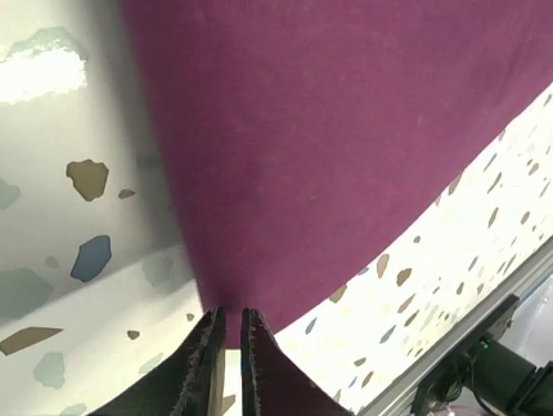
**dist the surface at (22, 251) to the surface at (355, 201), in cm? No need to be exact. Say it as you would aloud.**
Thirteen centimetres

**Give me the direct distance from the surface at (46, 92) to the surface at (358, 128). Give it in cm. No need to be exact. Say it as you would aloud.**
Eleven centimetres

**Roughly how far is the surface at (295, 135) from the surface at (3, 371) in the actual scene, in cm? No need to be exact. Say it as you would aloud.**
Eleven centimetres

**Given the surface at (358, 128) and the surface at (3, 371), return the one closer to the camera.**
The surface at (3, 371)

**Which has the larger distance to the camera, the surface at (543, 273) or the surface at (295, 135)?**
The surface at (543, 273)

**Next: depth of the surface at (355, 201) minus depth of the surface at (22, 251). Give it in cm. No need to be exact. Say it as you would aloud.**
Nine centimetres

**At what distance from the camera does the surface at (46, 92) appear, in cm? No need to be exact. Say it as you would aloud.**
Twelve centimetres

